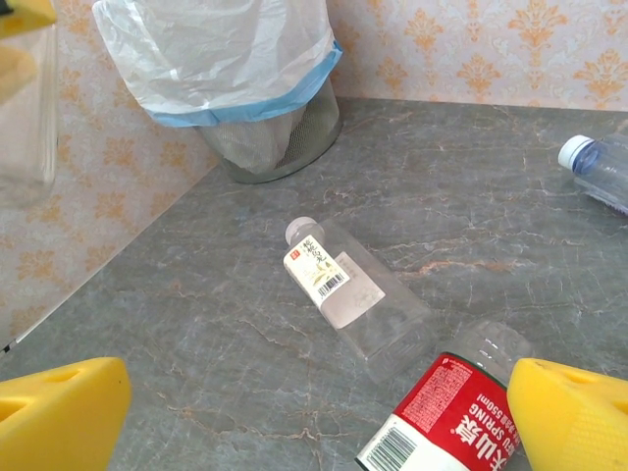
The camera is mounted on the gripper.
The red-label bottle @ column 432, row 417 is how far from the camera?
22.5cm

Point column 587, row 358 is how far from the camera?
26.9cm

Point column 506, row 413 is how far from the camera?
22.1cm

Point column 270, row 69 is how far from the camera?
43.5cm

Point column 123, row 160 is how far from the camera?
64.6cm

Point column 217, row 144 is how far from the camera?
55.8cm

